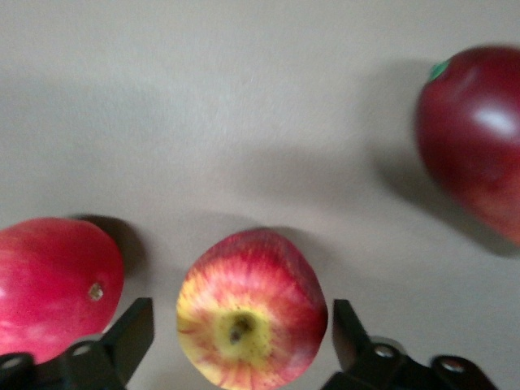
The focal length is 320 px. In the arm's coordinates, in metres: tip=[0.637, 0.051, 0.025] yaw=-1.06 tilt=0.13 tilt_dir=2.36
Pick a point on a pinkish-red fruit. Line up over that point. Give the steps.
Pinkish-red fruit: at (53, 284)
Where the gripper would land: (242, 317)
Gap right in the image ≈ -0.081 m
Gap up in the image ≈ 0.027 m
Image right, in the arm's axes = (cos(yaw), sin(yaw)) = (cos(-1.06), sin(-1.06)) = (0.489, -0.872)
Image up, in the arm's axes = (-sin(yaw), cos(yaw)) = (0.872, 0.489)
Move = gap right × image right + gap up × image up = -0.081 × (0.489, -0.872) + 0.027 × (0.872, 0.489) = (-0.016, 0.084) m
New position = tip + move = (0.637, 0.051) + (-0.016, 0.084) = (0.621, 0.135) m
Length of the move = √((-0.016)² + 0.084²) = 0.086 m
Lined up to begin with (within 0.02 m)? 0.086 ≥ 0.02, so no
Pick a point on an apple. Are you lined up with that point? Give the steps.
Apple: at (253, 318)
Where the gripper would land: (242, 317)
Gap right in the image ≈ 0.012 m
Gap up in the image ≈ 0.016 m
Image right, in the arm's axes = (cos(yaw), sin(yaw)) = (cos(-1.06), sin(-1.06)) = (0.489, -0.872)
Image up, in the arm's axes = (-sin(yaw), cos(yaw)) = (0.872, 0.489)
Move = gap right × image right + gap up × image up = 0.012 × (0.489, -0.872) + 0.016 × (0.872, 0.489) = (0.020, -0.003) m
New position = tip + move = (0.637, 0.051) + (0.020, -0.003) = (0.657, 0.048) m
Length of the move = √(0.020² + (-0.003)²) = 0.02022 m
Lined up (within 0.02 m)? 0.02022 ≥ 0.02, so no
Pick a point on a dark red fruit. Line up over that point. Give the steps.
Dark red fruit: at (479, 138)
Where the gripper would land: (242, 317)
Gap right in the image ≈ 0.099 m
Gap up in the image ≈ 0.088 m
Image right, in the arm's axes = (cos(yaw), sin(yaw)) = (cos(-1.06), sin(-1.06)) = (0.489, -0.872)
Image up, in the arm's axes = (-sin(yaw), cos(yaw)) = (0.872, 0.489)
Move = gap right × image right + gap up × image up = 0.099 × (0.489, -0.872) + 0.088 × (0.872, 0.489) = (0.125, -0.043) m
New position = tip + move = (0.637, 0.051) + (0.125, -0.043) = (0.762, 0.008) m
Length of the move = √(0.125² + (-0.043)²) = 0.132 m
Lined up to begin with (within 0.02 m)? 0.132 ≥ 0.02, so no
